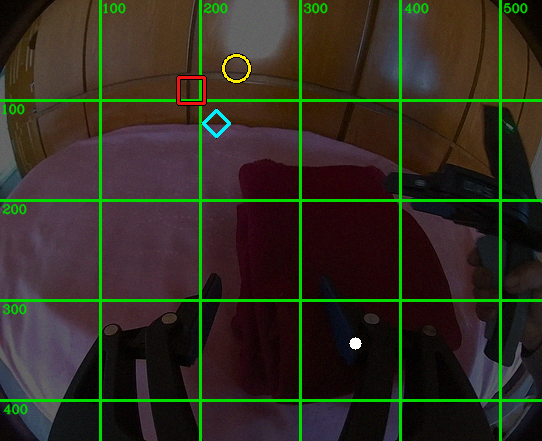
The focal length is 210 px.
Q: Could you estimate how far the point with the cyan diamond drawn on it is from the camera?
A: 47.2 centimetres
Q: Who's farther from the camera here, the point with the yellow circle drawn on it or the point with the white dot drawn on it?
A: the point with the yellow circle drawn on it
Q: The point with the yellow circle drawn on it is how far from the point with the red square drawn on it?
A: 12.5 centimetres
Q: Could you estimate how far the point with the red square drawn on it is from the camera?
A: 40.5 centimetres
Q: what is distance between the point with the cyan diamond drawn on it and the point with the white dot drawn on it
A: 53.5 centimetres
